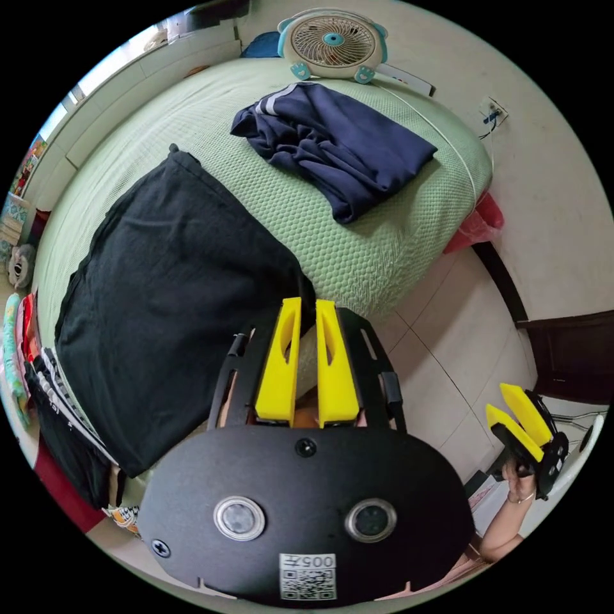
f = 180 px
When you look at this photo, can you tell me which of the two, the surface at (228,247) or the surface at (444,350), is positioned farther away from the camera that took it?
the surface at (444,350)

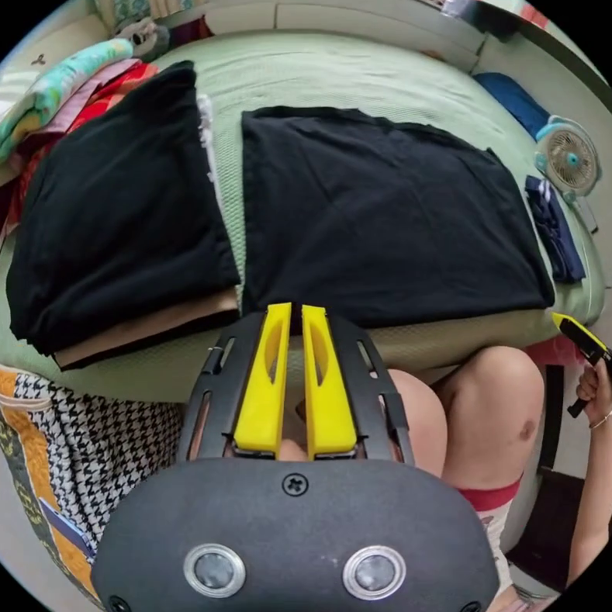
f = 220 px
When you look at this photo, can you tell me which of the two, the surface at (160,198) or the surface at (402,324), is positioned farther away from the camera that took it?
the surface at (402,324)

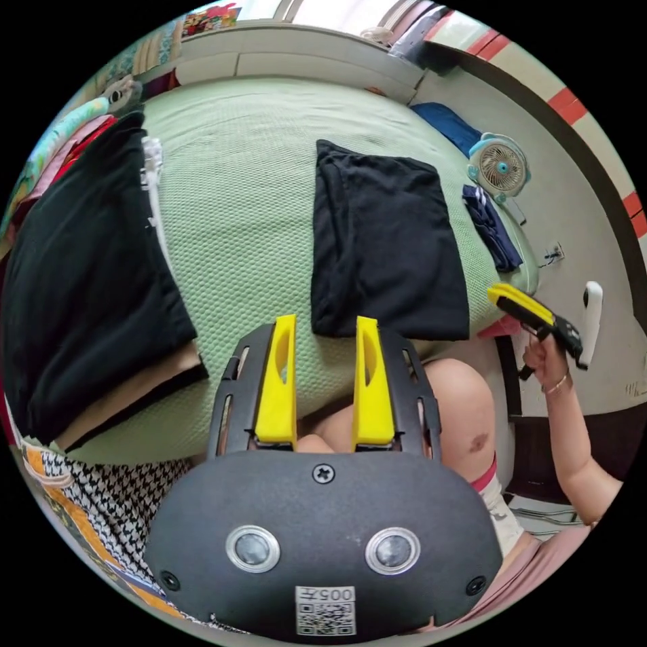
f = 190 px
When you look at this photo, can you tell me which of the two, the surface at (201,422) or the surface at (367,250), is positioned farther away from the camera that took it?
the surface at (367,250)

